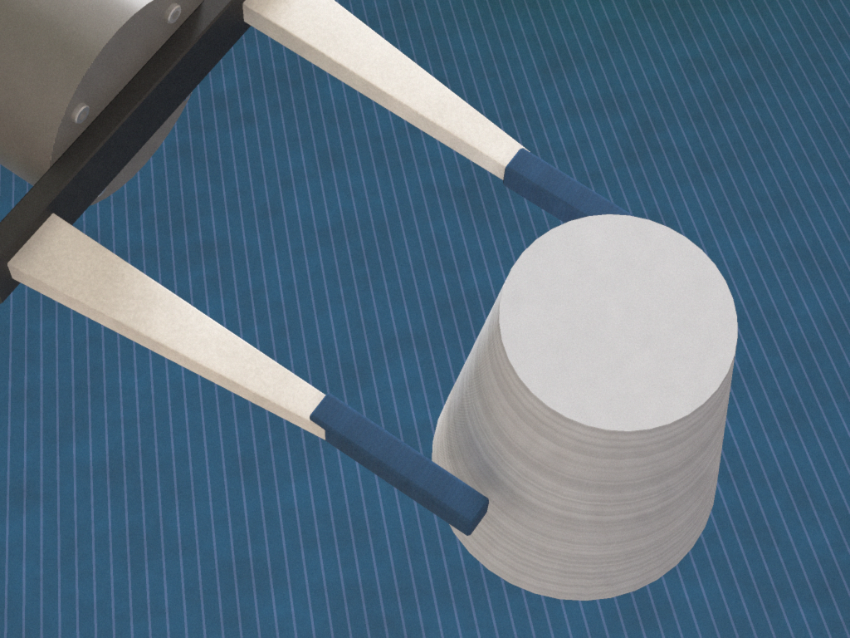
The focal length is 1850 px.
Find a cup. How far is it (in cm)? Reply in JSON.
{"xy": [594, 409], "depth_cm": 37.0}
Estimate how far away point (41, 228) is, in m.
0.424
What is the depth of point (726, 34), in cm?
245.8
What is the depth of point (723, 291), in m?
0.382
